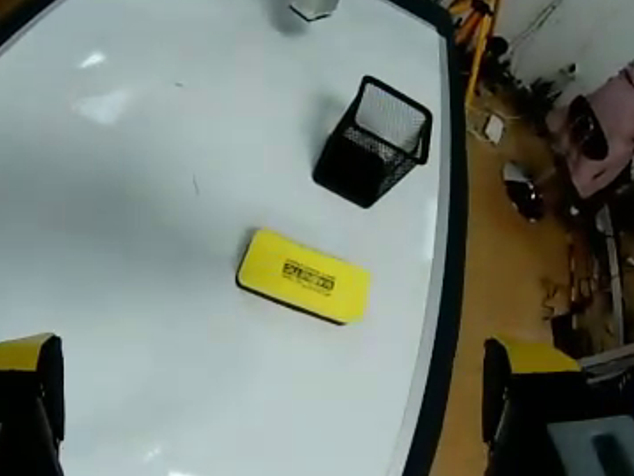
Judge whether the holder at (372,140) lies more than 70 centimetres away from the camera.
no
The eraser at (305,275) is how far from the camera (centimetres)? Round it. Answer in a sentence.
The distance between the lens and the eraser at (305,275) is 31 centimetres.
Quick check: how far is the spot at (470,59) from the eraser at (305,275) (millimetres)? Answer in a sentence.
A straight line from the spot at (470,59) to the eraser at (305,275) would be 2095 millimetres long.
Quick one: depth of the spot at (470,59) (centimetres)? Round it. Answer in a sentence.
Looking through the camera, the spot at (470,59) is about 187 centimetres away.
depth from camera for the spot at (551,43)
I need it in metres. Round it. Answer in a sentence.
The spot at (551,43) is at a depth of 2.03 metres.
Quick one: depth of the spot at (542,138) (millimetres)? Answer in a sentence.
The camera sees the spot at (542,138) at a depth of 2238 millimetres.
